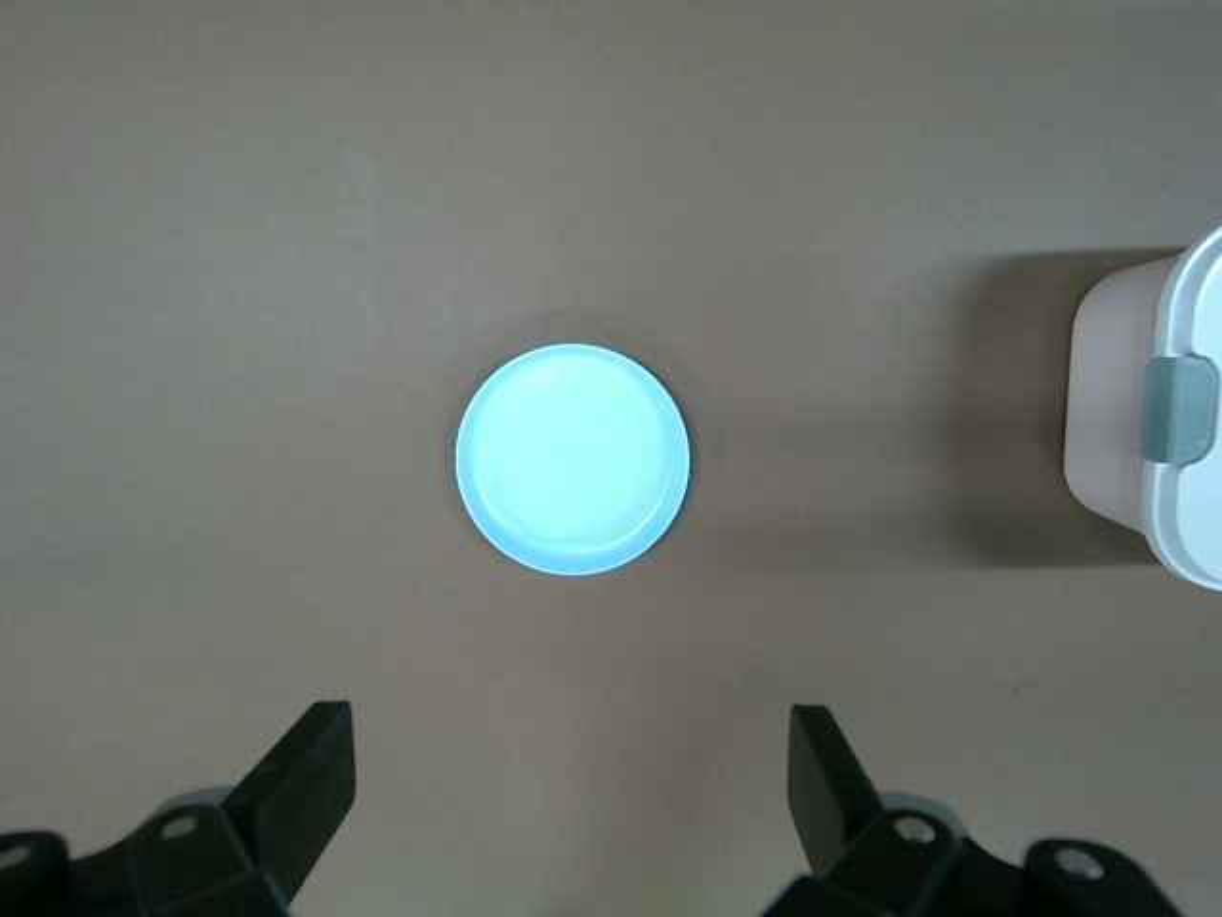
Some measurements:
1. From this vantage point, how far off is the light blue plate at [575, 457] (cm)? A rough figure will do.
It's about 60 centimeters away.
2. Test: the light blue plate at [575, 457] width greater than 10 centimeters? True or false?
true
